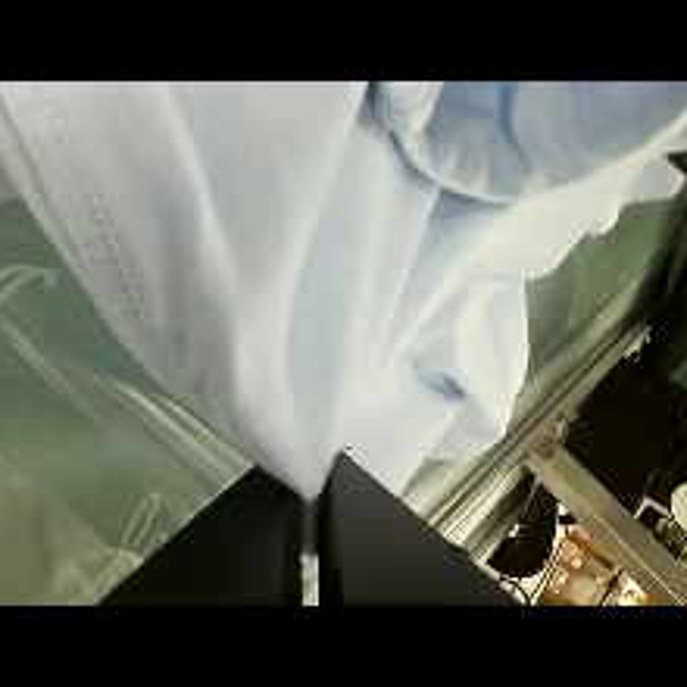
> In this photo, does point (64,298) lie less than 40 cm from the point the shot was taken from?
Yes
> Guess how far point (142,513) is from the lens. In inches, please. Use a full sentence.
The distance between the lens and point (142,513) is 8.9 in.
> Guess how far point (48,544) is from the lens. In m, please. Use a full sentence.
Point (48,544) appears at a camera distance of 0.198 m.
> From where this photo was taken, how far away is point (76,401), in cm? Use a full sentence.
Point (76,401) appears at a camera distance of 18.1 cm.
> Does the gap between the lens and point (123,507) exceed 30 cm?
No
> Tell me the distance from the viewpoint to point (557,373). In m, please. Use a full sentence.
Measured from the camera, point (557,373) is 0.535 m away.
